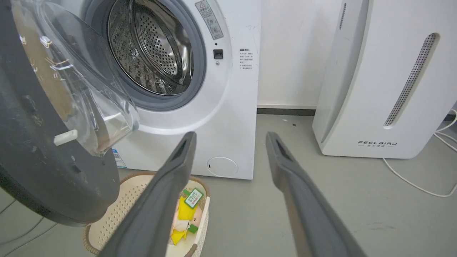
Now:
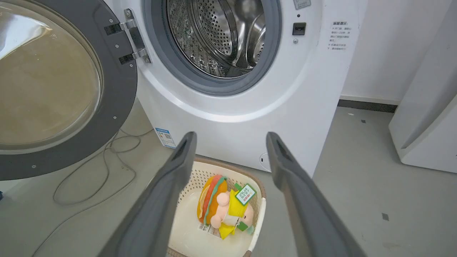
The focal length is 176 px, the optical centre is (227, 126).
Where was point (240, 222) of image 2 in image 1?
[191, 224]
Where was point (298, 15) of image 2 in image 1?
[216, 44]
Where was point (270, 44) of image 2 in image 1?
[199, 65]
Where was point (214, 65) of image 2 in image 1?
[161, 84]
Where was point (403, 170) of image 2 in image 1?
[326, 160]
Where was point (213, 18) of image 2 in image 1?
[157, 41]
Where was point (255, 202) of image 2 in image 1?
[202, 203]
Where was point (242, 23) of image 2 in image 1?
[183, 46]
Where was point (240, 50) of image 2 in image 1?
[185, 70]
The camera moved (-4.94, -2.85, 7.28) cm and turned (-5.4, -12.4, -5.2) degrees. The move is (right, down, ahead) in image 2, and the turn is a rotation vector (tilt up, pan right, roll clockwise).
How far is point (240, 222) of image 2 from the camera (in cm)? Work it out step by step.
In image 1: (191, 224)
Lens distortion: small
With the camera's turn undone = (191, 224) rotated by (5.4, 12.4, 5.2) degrees = (223, 200)
Shift in y = 200 - 222 = -22 px
Pixels from centre = 200 - 126 = 74 px
Depth = (focal length * move down - pixels from centre * move ahead) / shift = (176 * (-2.85) - 74 * 7.28) / (-22) = (-501.6 - 538.72) / (-22) = -1040.32 / (-22) = 47.3 cm
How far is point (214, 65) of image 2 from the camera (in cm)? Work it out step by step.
In image 1: (161, 84)
Lens distortion: small
With the camera's turn undone = (161, 84) rotated by (5.4, 12.4, 5.2) degrees = (205, 65)
Shift in x = 205 - 214 = -9 px, too small to triangulate
Estimated depth: about 78.5 cm
